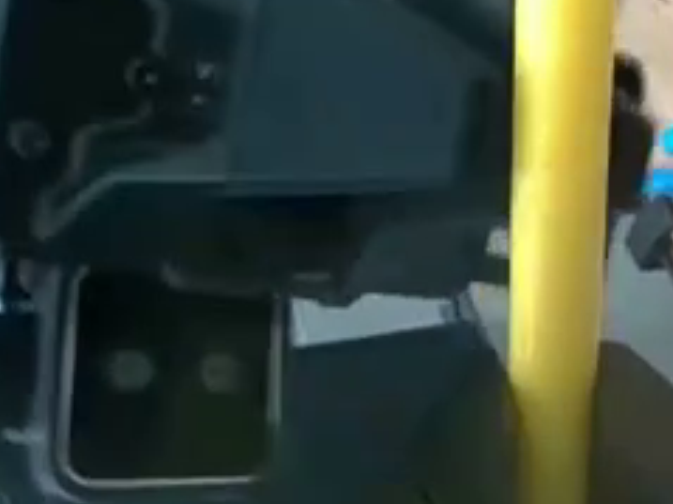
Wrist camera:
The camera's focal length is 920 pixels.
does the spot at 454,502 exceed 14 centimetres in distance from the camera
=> No.
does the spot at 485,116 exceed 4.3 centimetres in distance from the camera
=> Yes.
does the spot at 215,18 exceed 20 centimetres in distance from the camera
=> No.
